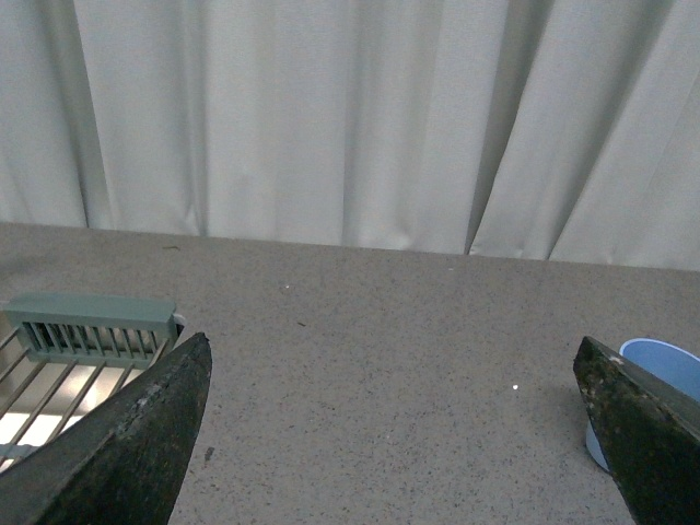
<question>How far in the gripper's pointing direction does the blue cup lie beyond the fingertips?</question>
<answer>8.0 inches forward.</answer>
<question>Looking at the gripper, is the blue cup off to its left or its right?</question>
<answer>Right.</answer>
